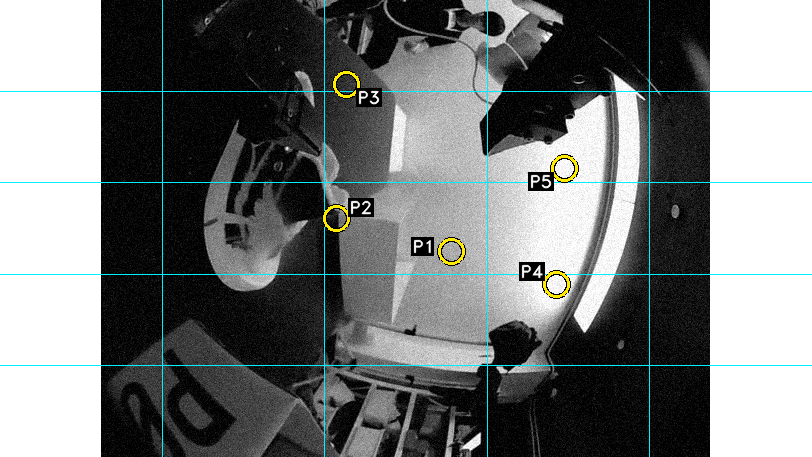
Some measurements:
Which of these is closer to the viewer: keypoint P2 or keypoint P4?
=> Keypoint P2
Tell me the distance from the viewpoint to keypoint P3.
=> About 0.37 m
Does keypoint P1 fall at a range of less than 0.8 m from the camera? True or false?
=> False
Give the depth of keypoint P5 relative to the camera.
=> About 1.45 m
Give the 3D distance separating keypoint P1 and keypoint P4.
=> About 1.16 m
